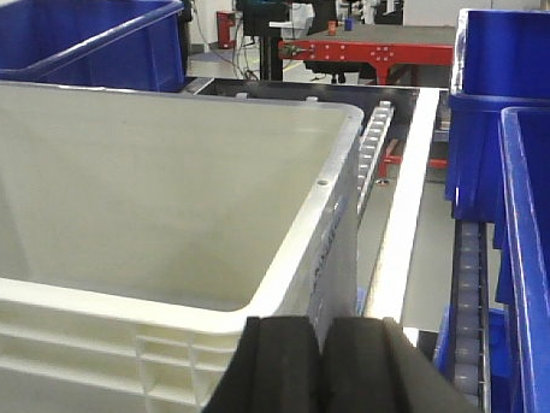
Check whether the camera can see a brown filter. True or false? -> false
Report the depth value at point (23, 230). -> about 26.2 inches
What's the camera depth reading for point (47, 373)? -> about 12.6 inches
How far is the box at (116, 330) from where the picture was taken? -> about 11.3 inches
